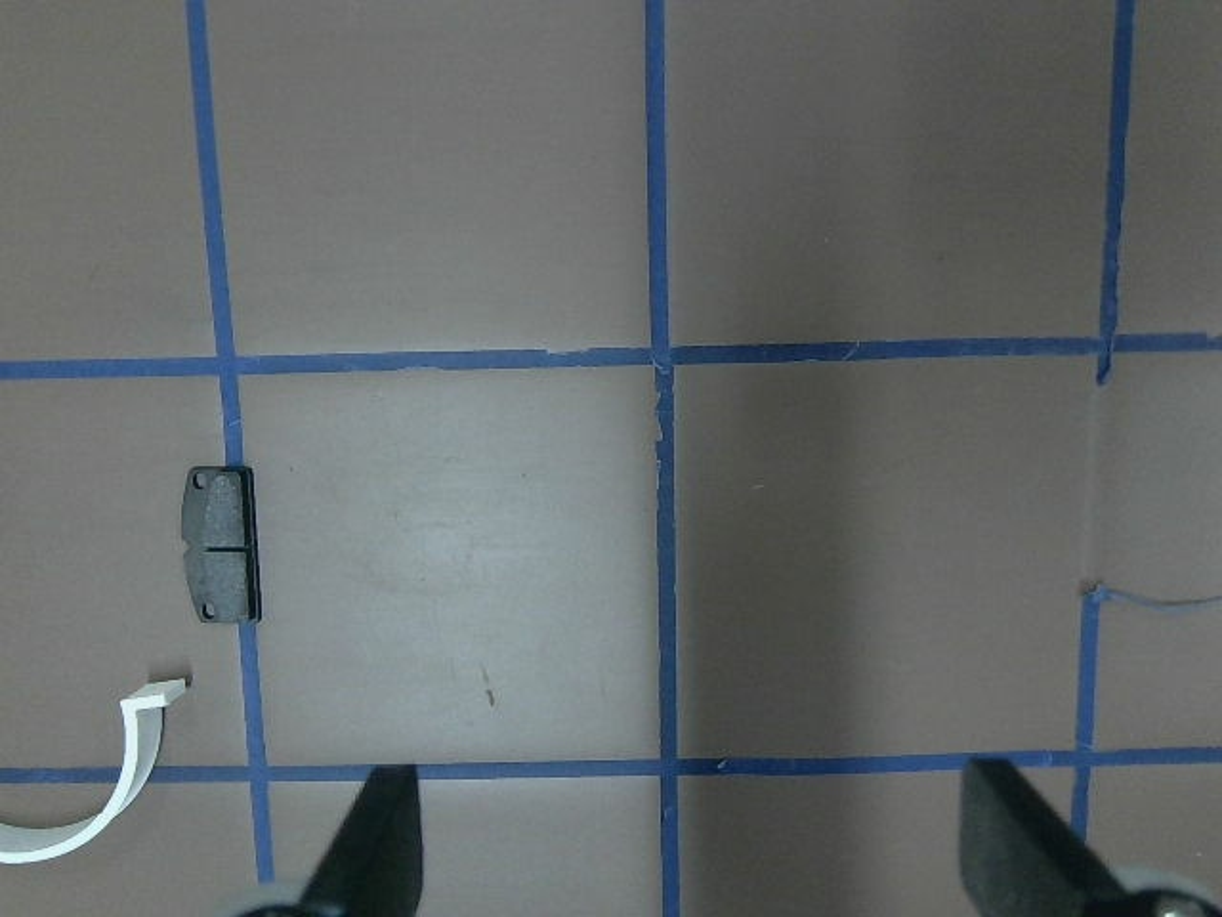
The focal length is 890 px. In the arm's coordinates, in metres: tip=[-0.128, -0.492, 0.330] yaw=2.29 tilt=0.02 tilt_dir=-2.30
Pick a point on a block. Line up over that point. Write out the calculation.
Block: pixel (220, 543)
Where the gripper would land: (644, 508)
Gap right in the image ≈ -0.237 m
Gap up in the image ≈ -0.013 m
Image right, in the arm's axes = (cos(yaw), sin(yaw)) = (cos(2.29), sin(2.29)) = (-0.659, 0.752)
Image up, in the arm's axes = (-sin(yaw), cos(yaw)) = (-0.752, -0.659)
Move = gap right × image right + gap up × image up = -0.237 × (-0.659, 0.752) + (-0.013) × (-0.752, -0.659) = (0.166, -0.170) m
Target = tip + move = (-0.128, -0.492) + (0.166, -0.170) = (0.038, -0.662) m
Distance to move = √(0.166² + (-0.170)²) = 0.238 m
Lined up before the move (within 0.02 m)? 0.238 ≥ 0.02, so no
